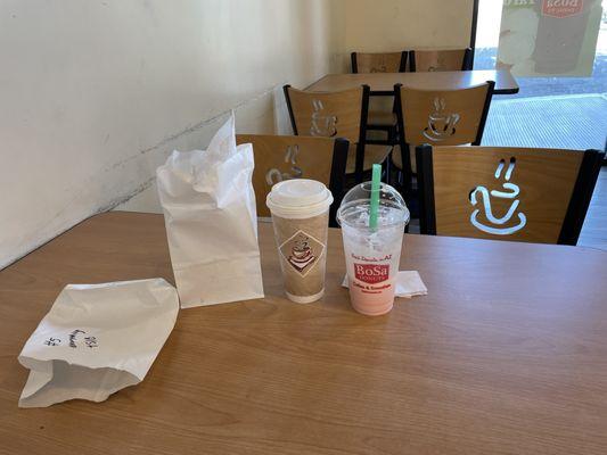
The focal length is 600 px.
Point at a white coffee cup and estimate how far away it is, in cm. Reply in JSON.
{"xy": [301, 236], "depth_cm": 80.8}
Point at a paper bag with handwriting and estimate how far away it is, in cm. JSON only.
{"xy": [97, 340], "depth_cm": 76.1}
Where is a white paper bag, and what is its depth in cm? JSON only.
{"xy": [212, 221], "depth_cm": 81.2}
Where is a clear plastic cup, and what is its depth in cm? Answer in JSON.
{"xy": [372, 247], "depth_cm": 79.0}
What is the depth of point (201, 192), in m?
0.80
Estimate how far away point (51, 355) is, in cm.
72.2
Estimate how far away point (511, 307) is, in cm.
82.7
